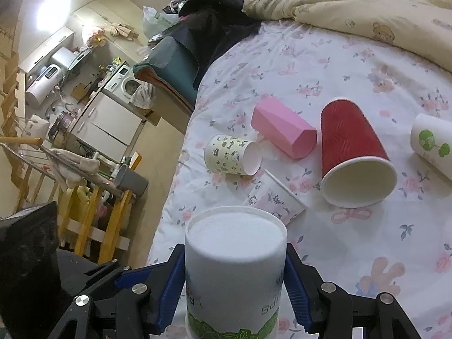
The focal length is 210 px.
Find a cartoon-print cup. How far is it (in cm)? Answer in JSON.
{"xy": [228, 154], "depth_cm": 30.0}
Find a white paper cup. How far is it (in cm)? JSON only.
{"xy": [235, 247], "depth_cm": 8.8}
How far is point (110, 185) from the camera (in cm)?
140.3
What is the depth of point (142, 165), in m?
1.886
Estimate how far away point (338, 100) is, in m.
0.220
